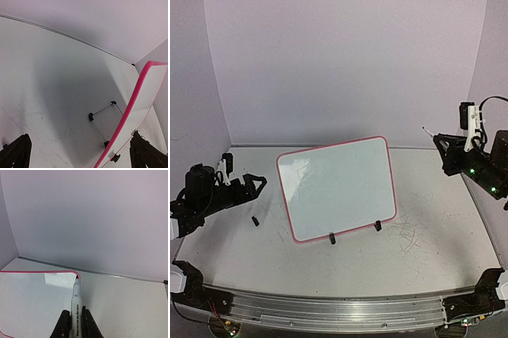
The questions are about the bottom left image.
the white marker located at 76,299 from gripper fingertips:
15 mm.
